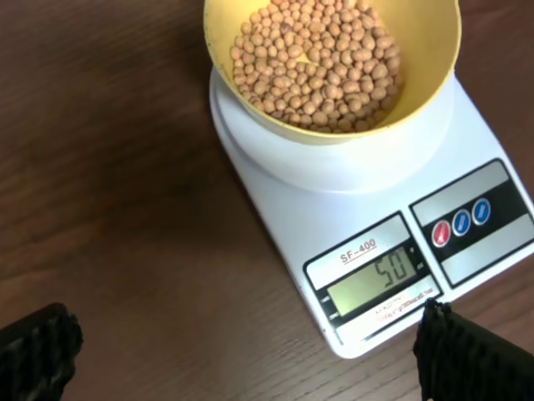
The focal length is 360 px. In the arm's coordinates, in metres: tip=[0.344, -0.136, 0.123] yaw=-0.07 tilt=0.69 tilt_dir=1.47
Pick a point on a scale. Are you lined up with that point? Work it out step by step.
Scale: at (276, 212)
Spot straight below the gripper: (243, 304)
Gap right in the image ≈ 0.018 m
Gap up in the image ≈ 0.052 m
Image right, in the arm's axes = (cos(yaw), sin(yaw)) = (cos(-0.07), sin(-0.07)) = (0.998, -0.070)
Image up, in the arm's axes = (-sin(yaw), cos(yaw)) = (0.070, 0.998)
Move = gap right × image right + gap up × image up = 0.018 × (0.998, -0.070) + 0.052 × (0.070, 0.998) = (0.022, 0.051) m
Goal = tip + move = (0.344, -0.136) + (0.022, 0.051) = (0.366, -0.085) m
Distance to move = √(0.022² + 0.051²) = 0.056 m
Lined up (within 0.02 m)? 0.056 ≥ 0.02, so no
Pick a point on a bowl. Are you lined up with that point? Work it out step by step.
Bowl: at (439, 87)
Spot straight below the gripper: (243, 304)
Gap right in the image ≈ 0.085 m
Gap up in the image ≈ 0.097 m
Image right, in the arm's axes = (cos(yaw), sin(yaw)) = (cos(-0.07), sin(-0.07)) = (0.998, -0.070)
Image up, in the arm's axes = (-sin(yaw), cos(yaw)) = (0.070, 0.998)
Move = gap right × image right + gap up × image up = 0.085 × (0.998, -0.070) + 0.097 × (0.070, 0.998) = (0.092, 0.091) m
Goal = tip + move = (0.344, -0.136) + (0.092, 0.091) = (0.436, -0.045) m
Distance to move = √(0.092² + 0.091²) = 0.129 m
Lined up (within 0.02 m)? 0.129 ≥ 0.02, so no
